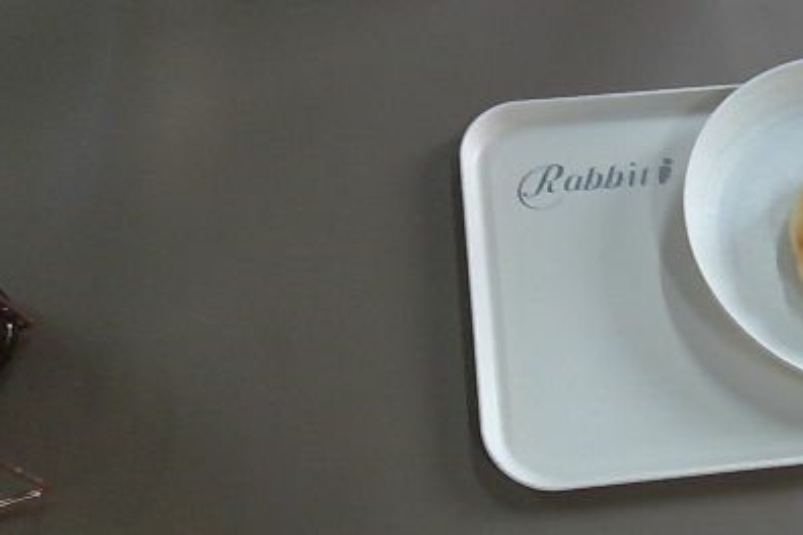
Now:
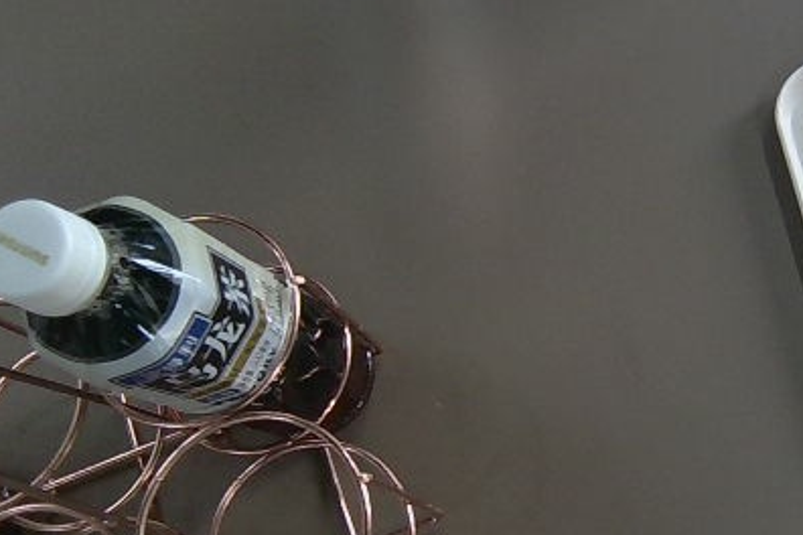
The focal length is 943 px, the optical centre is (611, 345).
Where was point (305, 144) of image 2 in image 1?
[12, 126]
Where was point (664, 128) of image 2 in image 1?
[360, 150]
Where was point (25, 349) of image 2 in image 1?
out of view
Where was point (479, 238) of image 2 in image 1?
[158, 230]
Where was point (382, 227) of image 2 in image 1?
[66, 210]
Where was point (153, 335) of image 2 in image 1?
out of view
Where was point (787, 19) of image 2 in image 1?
[498, 67]
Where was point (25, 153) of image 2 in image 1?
out of view
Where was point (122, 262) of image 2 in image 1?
out of view
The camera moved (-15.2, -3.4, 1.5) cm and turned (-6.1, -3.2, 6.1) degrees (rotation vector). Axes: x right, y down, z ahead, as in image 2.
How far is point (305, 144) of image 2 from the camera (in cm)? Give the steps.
In image 1: (12, 126)
Lens distortion: small
Corrected for the turn = (12, 126) rotated by (6.1, 3.2, -6.1) degrees = (44, 89)
Disparity in x = 44 - 305 = -261 px
Pixels from centre = 44 - 611 = -567 px
Depth = (focal length * move right - pixels from centre * move ahead) / disparity = (943 * (-15.2) - (-567) * 1.5) / (-261) = (-14333.6 - (-850.5)) / (-261) = -13483.1 / (-261) = 51.7 cm
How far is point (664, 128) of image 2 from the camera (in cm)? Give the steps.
In image 1: (360, 150)
Lens distortion: small
Corrected for the turn = (360, 150) rotated by (6.1, 3.2, -6.1) degrees = (385, 72)
Disparity in x = 385 - 664 = -279 px
Pixels from centre = 385 - 611 = -226 px
Depth = (focal length * move right - pixels from centre * move ahead) / disparity = (943 * (-15.2) - (-226) * 1.5) / (-279) = (-14333.6 - (-339)) / (-279) = -13994.6 / (-279) = 50.2 cm
